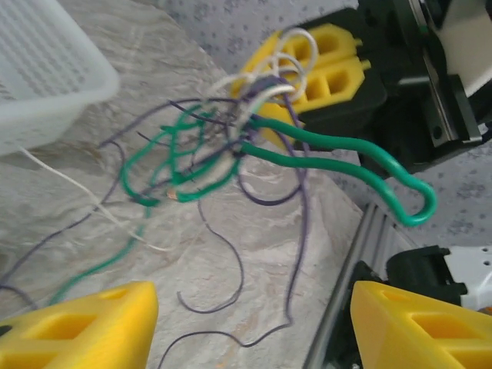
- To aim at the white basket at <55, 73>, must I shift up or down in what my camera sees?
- Up
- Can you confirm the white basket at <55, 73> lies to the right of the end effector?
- No
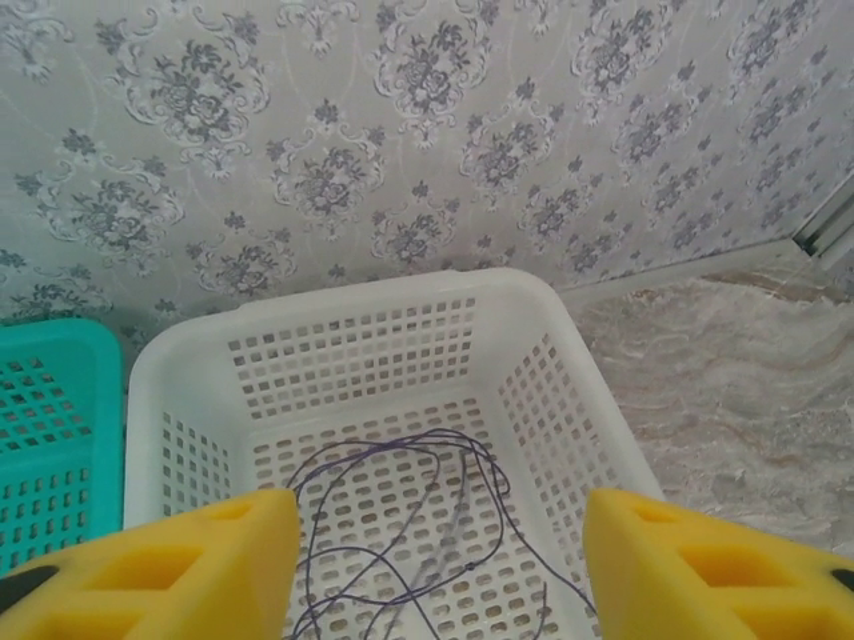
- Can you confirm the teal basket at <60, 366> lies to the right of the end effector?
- No
